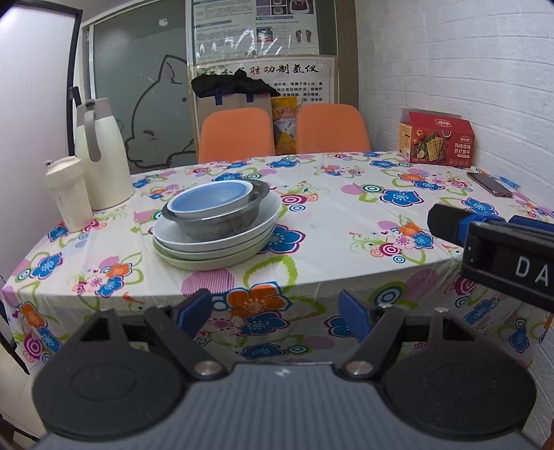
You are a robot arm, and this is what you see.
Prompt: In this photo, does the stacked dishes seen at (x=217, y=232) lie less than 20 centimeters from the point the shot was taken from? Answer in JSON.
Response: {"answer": false}

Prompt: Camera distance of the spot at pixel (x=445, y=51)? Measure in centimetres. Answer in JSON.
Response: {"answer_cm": 61.7}

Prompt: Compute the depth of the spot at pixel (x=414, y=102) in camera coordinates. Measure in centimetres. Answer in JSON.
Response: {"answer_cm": 91.6}

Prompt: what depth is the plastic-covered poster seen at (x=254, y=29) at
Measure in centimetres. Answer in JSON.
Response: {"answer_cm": 122.9}

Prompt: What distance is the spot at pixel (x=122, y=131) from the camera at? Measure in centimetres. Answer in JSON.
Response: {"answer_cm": 145.7}

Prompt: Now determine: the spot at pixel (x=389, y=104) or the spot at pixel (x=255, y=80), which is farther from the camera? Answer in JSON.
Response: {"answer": "spot at pixel (x=255, y=80)"}

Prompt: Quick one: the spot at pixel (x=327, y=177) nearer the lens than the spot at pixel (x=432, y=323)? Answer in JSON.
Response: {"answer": false}

